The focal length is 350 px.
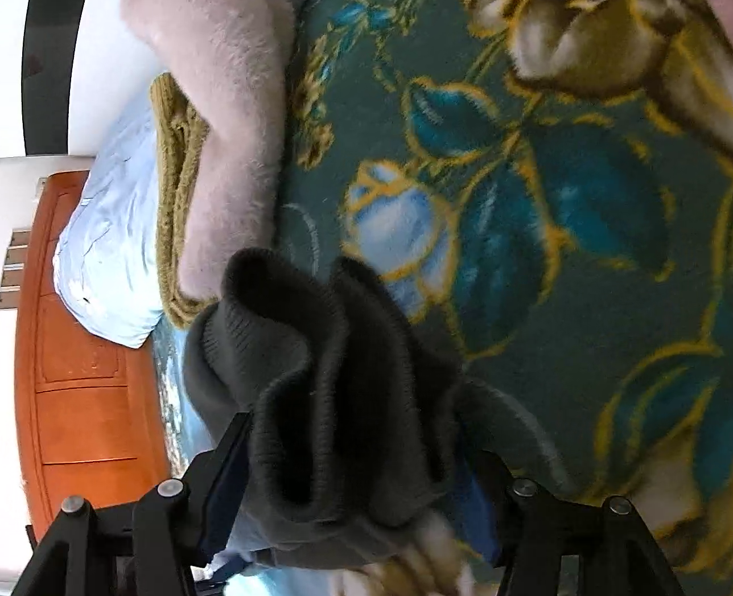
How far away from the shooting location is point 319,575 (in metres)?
0.197

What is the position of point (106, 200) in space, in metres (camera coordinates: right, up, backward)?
(-0.692, 0.285, -0.725)

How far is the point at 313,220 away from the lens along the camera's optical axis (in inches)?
8.33

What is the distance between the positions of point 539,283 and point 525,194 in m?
0.029

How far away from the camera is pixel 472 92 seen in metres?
0.115

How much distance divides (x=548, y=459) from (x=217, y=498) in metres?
0.095

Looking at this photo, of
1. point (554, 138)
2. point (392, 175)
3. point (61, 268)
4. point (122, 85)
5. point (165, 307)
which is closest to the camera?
point (554, 138)

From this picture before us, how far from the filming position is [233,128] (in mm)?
209

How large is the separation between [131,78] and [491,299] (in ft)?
5.380

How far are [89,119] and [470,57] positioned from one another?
1.819m

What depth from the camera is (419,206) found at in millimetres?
140

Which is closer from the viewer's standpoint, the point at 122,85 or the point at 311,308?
the point at 311,308

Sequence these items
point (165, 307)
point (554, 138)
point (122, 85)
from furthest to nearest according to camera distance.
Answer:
point (122, 85)
point (165, 307)
point (554, 138)

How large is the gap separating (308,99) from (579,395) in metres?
0.242

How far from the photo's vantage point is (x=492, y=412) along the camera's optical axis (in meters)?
0.108

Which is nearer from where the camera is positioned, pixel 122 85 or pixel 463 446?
pixel 463 446

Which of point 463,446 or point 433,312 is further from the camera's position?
point 433,312

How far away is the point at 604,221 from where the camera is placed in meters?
0.080

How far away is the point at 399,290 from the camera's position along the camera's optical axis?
0.149 meters

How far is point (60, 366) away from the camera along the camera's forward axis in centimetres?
89.8

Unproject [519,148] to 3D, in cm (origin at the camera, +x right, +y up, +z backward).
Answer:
(5.2, 5.1, -10.1)

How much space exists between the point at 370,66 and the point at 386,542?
24.1cm

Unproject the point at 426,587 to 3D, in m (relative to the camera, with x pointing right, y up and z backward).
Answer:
(0.031, -0.133, -0.120)
